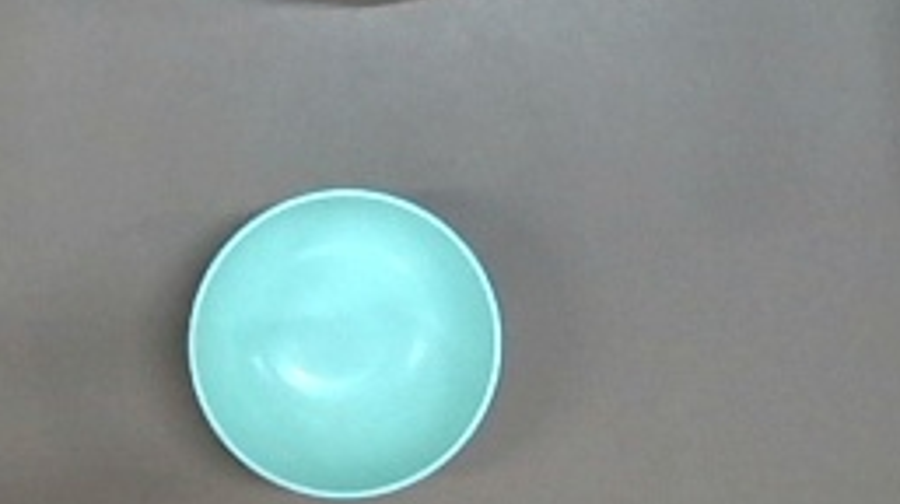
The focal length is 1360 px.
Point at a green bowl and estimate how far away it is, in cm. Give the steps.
Pixel: (344, 334)
Endpoints: (190, 344), (499, 344)
Size in pixels = 499 - 190 = 309 px
Real size ≈ 13.8 cm
Distance from the camera = focal length × real size / size in pixels = 1360 × 13.8 / 309 = 60.7 cm
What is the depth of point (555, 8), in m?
0.614
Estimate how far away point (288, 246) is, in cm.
61.8
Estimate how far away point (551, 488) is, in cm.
63.6
